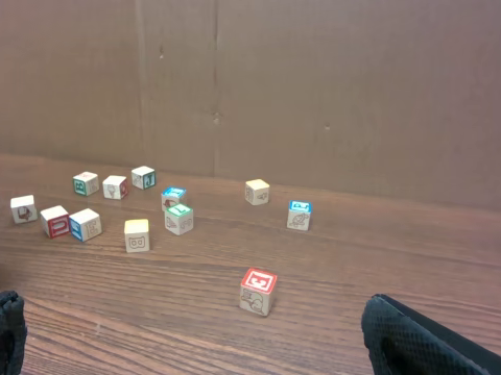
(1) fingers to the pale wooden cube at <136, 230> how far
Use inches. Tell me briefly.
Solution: Right now, the pale wooden cube at <136, 230> is 13.4 inches from the gripper tips.
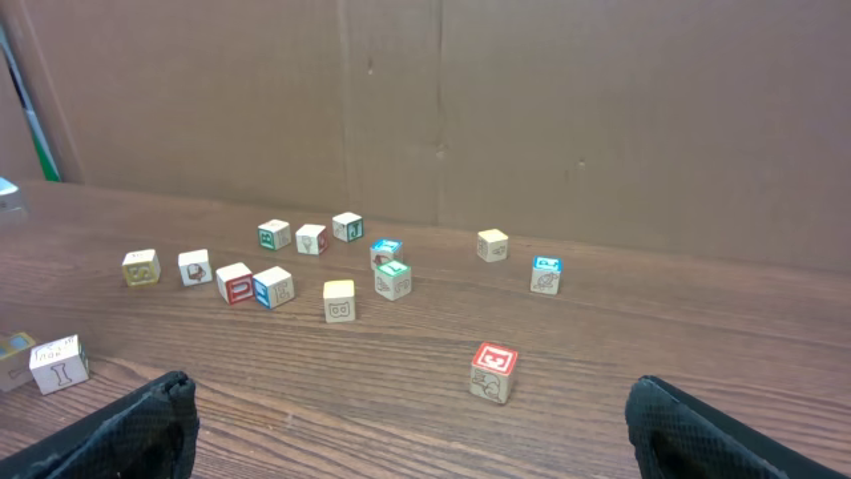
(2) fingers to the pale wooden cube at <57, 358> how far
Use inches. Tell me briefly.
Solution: Right now, the pale wooden cube at <57, 358> is 15.1 inches from the gripper tips.
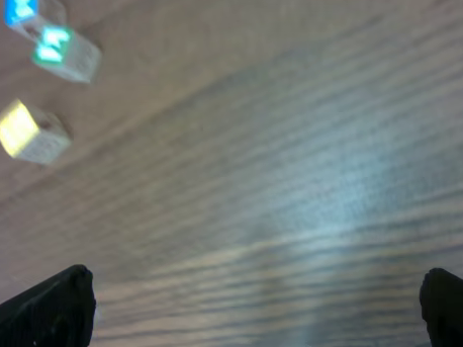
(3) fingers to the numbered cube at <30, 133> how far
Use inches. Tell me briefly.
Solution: Right now, the numbered cube at <30, 133> is 8.7 inches from the gripper tips.
